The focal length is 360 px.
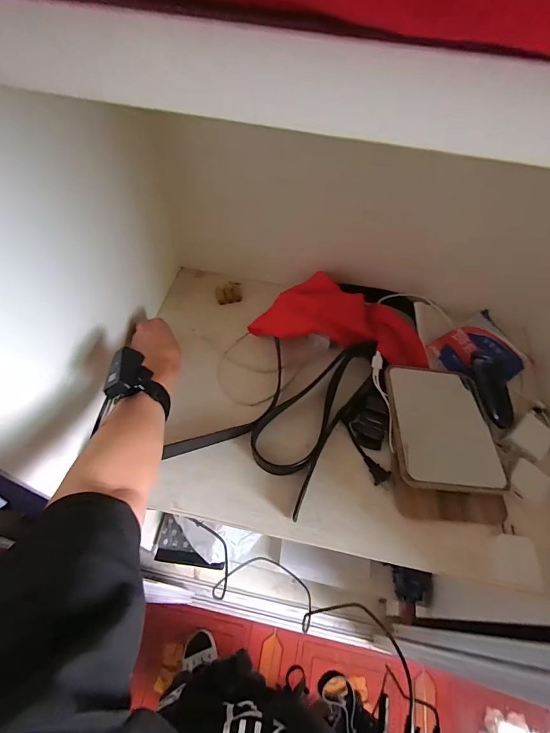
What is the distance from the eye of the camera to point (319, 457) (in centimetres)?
53.8

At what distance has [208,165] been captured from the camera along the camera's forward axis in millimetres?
592

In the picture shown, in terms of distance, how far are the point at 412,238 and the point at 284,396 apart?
395mm

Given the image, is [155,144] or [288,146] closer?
[155,144]

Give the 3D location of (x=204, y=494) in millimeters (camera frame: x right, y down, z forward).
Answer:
(-102, 185, 517)

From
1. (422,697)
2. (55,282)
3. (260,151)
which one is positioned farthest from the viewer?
(422,697)

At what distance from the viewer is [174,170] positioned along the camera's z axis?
0.56 meters

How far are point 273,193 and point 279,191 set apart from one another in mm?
11

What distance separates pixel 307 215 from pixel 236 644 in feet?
4.21

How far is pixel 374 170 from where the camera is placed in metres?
0.65

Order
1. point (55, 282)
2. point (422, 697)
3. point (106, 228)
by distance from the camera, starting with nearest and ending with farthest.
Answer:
point (55, 282) < point (106, 228) < point (422, 697)

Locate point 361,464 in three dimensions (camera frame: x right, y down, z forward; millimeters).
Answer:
(130, 148, 540)

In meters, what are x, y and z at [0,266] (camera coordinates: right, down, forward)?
(-0.298, -0.108, 0.389)

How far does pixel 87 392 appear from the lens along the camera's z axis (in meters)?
0.48

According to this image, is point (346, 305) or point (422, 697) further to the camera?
point (422, 697)

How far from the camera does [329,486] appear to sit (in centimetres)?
52.1

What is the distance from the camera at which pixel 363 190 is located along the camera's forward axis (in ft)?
2.21

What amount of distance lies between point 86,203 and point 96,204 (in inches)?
0.64

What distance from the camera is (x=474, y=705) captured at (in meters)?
1.09

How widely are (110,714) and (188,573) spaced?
3.850 ft

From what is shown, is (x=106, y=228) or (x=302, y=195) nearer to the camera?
(x=106, y=228)

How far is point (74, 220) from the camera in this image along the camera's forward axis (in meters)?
0.46

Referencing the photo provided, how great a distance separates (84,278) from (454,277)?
24.59 inches
